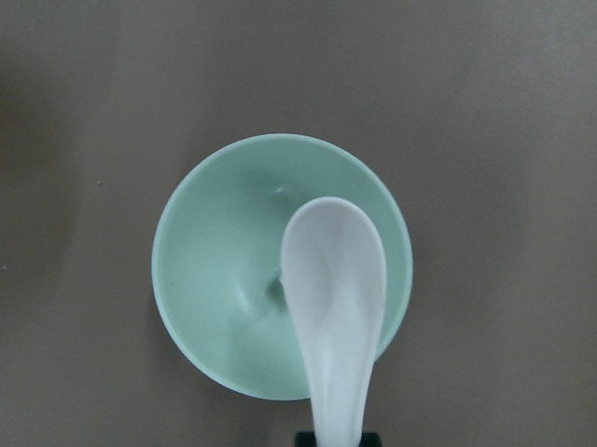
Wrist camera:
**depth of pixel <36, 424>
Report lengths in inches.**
11.4 inches

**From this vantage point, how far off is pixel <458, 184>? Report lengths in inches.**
10.3 inches

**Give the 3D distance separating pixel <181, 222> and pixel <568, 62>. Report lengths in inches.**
9.7 inches

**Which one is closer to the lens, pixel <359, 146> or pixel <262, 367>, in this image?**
pixel <262, 367>

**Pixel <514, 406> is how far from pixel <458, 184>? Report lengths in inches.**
5.2 inches

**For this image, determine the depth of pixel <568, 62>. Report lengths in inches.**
10.1 inches

